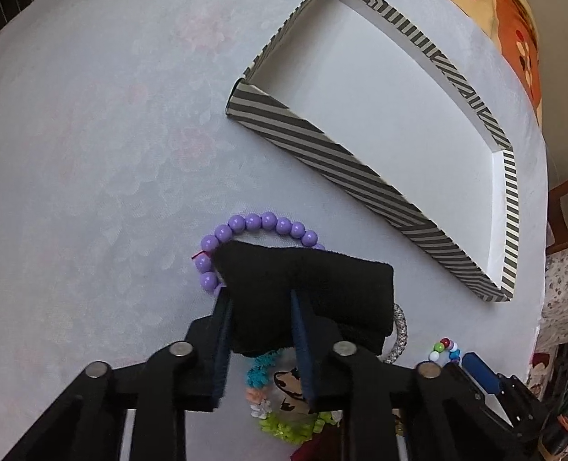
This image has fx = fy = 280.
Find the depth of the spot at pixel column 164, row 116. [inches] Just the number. 5.5
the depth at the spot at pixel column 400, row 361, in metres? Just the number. 0.189
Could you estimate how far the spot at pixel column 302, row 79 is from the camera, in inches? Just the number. 7.2
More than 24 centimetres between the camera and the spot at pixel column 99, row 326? nope
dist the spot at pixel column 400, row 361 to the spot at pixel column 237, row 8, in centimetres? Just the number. 30.7
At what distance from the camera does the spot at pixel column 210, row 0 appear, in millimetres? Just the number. 163
